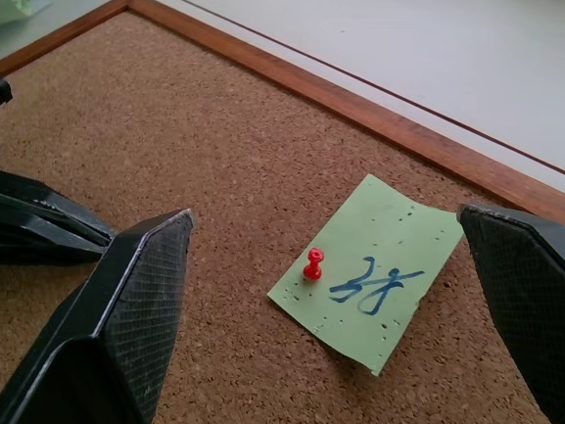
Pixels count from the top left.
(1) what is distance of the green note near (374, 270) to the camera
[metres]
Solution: 0.154 metres
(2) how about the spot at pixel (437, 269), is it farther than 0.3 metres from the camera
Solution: no
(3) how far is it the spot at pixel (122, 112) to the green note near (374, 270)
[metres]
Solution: 0.171 metres
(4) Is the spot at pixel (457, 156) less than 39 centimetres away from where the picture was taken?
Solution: yes
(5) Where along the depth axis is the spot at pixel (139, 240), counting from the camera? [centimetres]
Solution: 7.6 centimetres
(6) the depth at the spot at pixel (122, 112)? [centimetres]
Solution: 22.6 centimetres
